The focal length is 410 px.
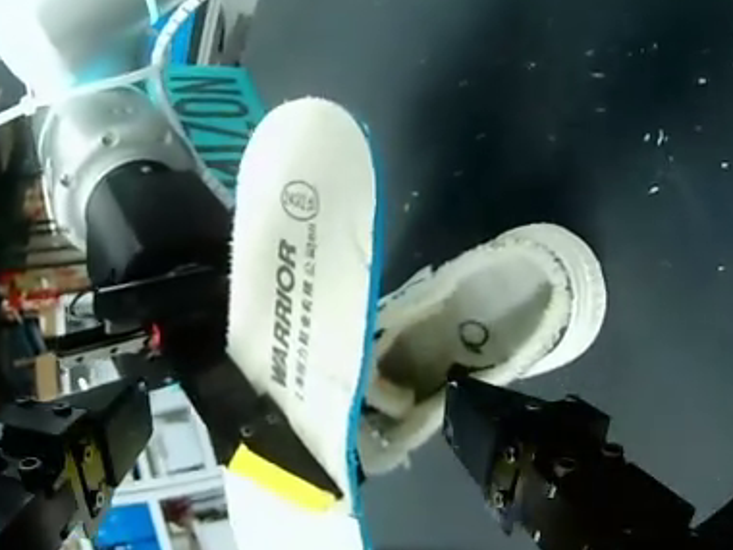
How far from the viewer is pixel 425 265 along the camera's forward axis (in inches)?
11.93

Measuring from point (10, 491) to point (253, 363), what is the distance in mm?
105

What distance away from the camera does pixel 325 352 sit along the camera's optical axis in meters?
0.118

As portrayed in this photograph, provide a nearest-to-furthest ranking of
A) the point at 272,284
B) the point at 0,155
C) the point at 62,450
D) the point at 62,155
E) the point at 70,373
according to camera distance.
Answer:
1. the point at 62,450
2. the point at 272,284
3. the point at 62,155
4. the point at 70,373
5. the point at 0,155

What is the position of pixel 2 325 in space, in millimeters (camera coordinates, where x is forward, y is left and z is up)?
(1865, 2335, -397)

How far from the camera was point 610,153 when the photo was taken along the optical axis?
0.565 feet

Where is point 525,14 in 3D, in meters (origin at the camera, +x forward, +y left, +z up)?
(0.191, -0.101, 0.147)

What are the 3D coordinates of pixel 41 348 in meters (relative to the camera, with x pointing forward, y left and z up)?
(1.742, 1.802, -0.466)

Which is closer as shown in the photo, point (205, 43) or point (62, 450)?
point (62, 450)

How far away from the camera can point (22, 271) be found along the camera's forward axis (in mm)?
1938

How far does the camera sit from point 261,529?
16.0cm

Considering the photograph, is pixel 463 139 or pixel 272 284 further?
pixel 463 139

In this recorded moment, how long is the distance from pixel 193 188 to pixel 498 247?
0.154m

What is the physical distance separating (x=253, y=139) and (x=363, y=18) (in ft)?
0.880

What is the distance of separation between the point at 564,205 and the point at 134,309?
0.214m

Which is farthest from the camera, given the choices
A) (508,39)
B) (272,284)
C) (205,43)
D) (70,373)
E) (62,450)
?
(70,373)

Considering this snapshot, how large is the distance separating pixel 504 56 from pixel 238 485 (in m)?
0.273

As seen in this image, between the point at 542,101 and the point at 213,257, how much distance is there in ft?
0.632

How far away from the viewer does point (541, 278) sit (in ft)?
0.584

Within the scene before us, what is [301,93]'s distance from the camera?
42.8 cm

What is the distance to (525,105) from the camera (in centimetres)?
20.9

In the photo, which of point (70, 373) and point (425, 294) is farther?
point (70, 373)

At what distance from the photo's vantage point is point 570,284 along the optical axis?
165mm
